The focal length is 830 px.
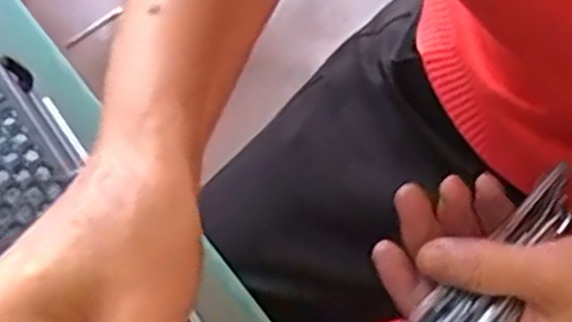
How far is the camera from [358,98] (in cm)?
52.7

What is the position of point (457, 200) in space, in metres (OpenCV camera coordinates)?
(0.075, 0.017, 0.356)

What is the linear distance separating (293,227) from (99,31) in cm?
85.4

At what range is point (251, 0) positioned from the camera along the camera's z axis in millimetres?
366

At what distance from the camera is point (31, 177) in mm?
420

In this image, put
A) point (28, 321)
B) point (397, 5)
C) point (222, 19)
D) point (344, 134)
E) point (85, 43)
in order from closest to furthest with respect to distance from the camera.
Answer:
point (28, 321) → point (222, 19) → point (344, 134) → point (397, 5) → point (85, 43)

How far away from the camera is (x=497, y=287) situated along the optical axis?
0.332 m

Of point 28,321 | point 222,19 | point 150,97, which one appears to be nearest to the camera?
point 28,321

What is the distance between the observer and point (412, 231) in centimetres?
35.8

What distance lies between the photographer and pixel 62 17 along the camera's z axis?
1.273 meters

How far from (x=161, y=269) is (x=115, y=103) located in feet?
0.222

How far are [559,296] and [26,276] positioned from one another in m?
0.195

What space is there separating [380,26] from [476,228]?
0.771 ft

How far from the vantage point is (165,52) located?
308mm

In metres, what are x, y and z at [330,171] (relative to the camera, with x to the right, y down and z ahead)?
(0.027, 0.007, 0.499)

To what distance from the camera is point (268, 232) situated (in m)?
0.494

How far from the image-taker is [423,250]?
13.76 inches

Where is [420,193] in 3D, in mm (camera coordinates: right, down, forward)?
(59, 14, 357)

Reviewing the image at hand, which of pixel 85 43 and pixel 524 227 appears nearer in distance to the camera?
pixel 524 227

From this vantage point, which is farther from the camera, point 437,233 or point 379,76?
point 379,76

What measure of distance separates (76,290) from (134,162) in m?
0.047

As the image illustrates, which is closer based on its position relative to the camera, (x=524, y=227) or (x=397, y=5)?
(x=524, y=227)

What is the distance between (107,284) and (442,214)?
15.9 centimetres
